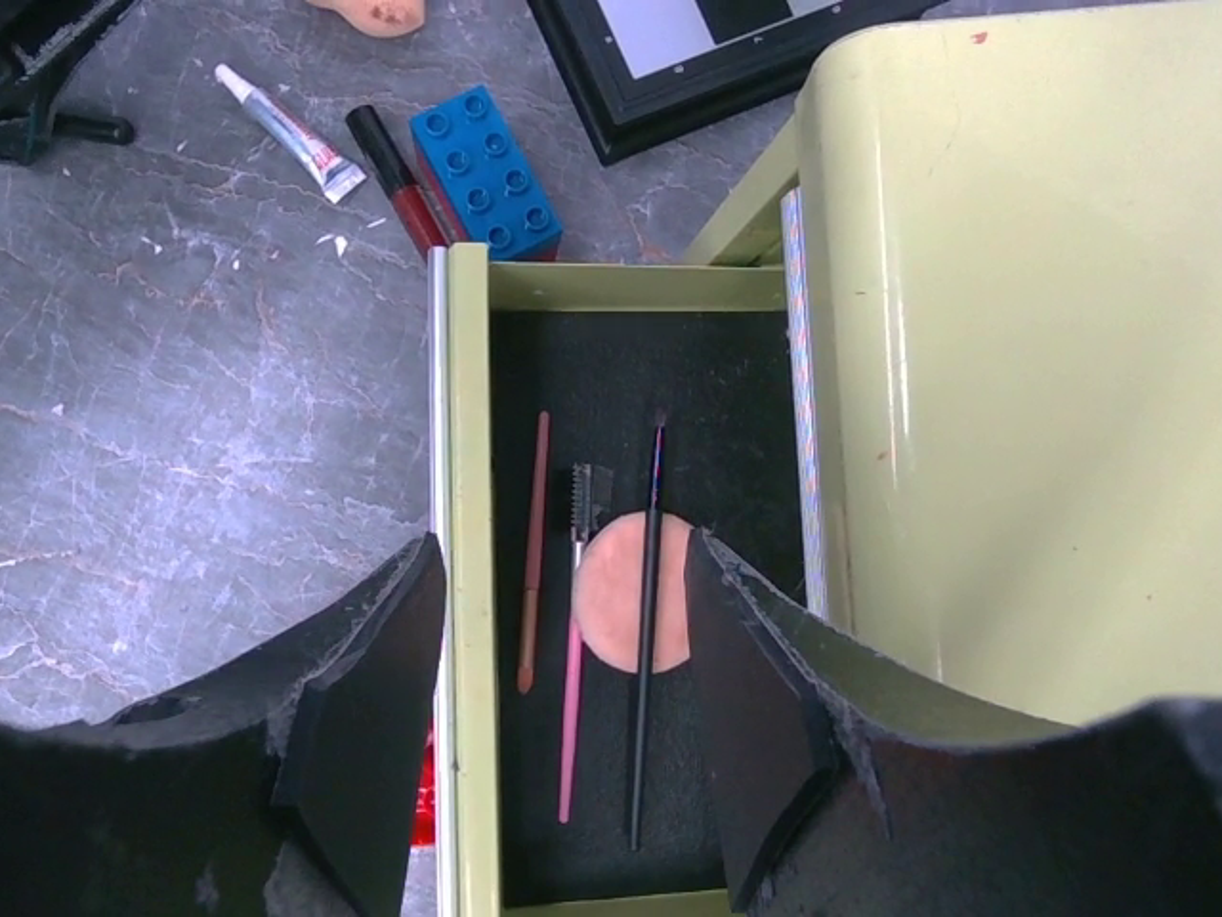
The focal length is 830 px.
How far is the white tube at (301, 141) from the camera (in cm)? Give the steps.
Actual span ≈ 7.2 cm
Edges: (223, 63), (352, 191)
Span in pixels = √((352 − 223)² + (191 − 63)²) = 182 px
Distance from the camera = focal length × actual span / span in pixels = 830 × 7.2 / 182 = 32.8 cm
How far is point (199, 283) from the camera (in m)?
0.331
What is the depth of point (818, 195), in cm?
18.8
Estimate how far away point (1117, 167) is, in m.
0.170
